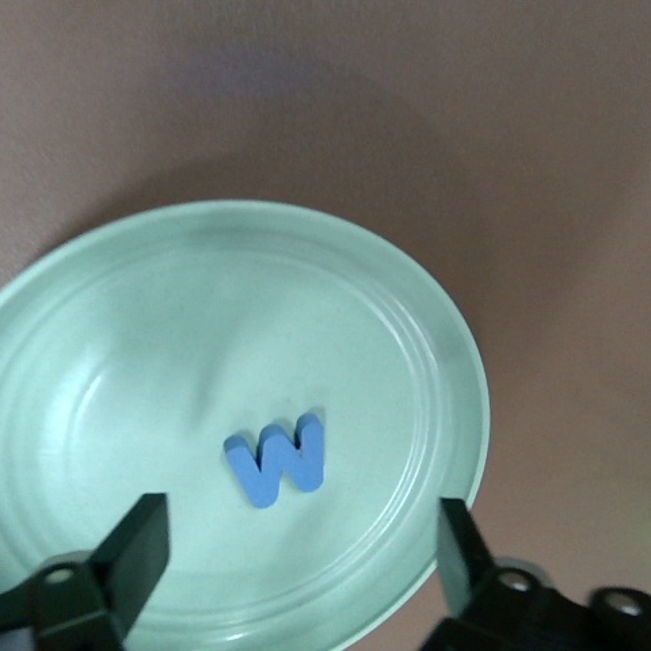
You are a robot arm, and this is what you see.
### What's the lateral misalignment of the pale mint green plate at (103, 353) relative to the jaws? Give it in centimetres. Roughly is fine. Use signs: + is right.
-7

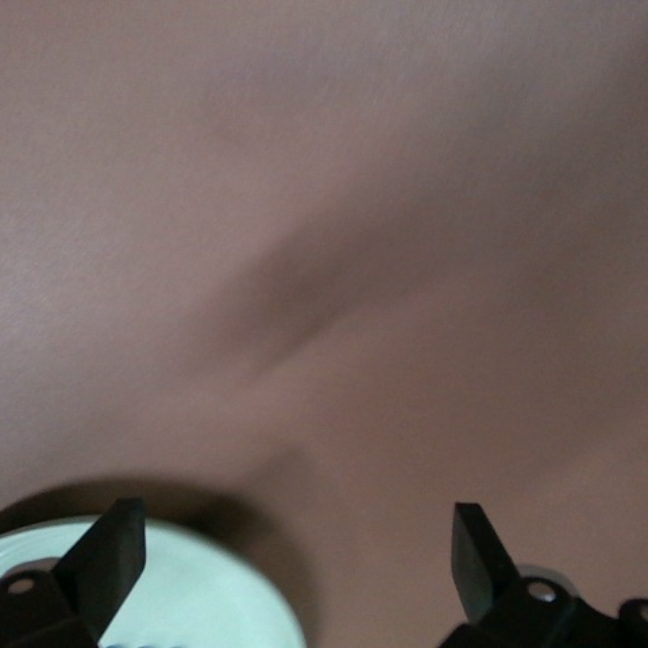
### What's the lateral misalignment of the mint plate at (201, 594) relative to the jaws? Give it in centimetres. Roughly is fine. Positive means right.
-6

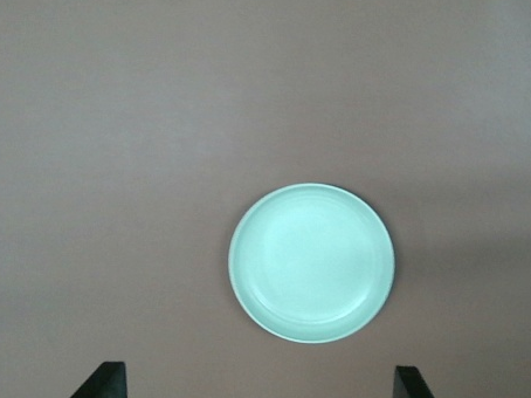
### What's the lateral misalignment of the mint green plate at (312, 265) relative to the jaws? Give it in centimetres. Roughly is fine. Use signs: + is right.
+4

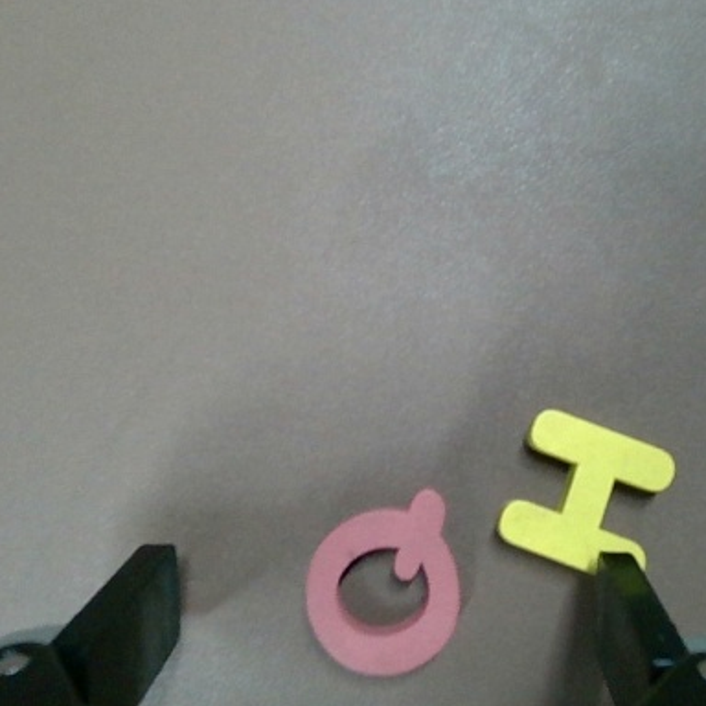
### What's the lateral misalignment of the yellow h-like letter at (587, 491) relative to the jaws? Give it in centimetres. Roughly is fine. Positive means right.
+4

